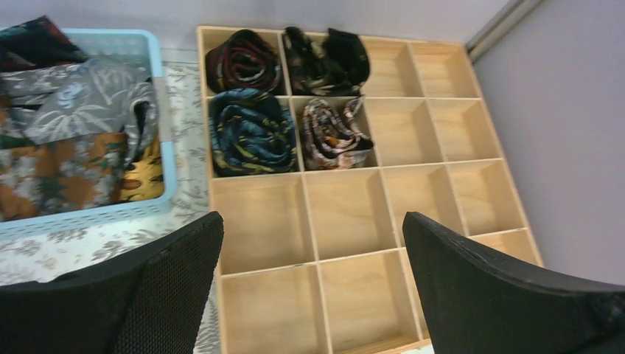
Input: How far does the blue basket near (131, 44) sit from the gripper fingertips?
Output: 35.8 centimeters
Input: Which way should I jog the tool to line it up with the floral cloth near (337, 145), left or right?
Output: Right
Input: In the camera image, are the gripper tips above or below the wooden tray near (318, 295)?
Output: Above
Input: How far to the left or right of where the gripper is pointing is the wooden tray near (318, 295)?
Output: 0.4 centimeters right
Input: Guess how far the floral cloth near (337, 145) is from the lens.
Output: 40.3 centimeters
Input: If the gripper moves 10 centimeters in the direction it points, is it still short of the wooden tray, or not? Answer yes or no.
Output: No
